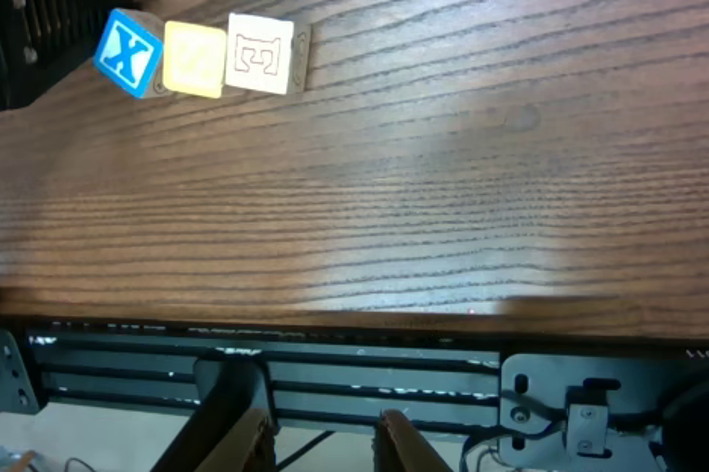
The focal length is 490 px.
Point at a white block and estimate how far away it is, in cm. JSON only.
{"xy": [267, 65], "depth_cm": 21.5}
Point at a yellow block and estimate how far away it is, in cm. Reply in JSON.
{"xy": [196, 43], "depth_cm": 21.9}
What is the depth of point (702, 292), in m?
0.229
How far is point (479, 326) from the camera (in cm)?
26.5
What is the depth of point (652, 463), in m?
0.181
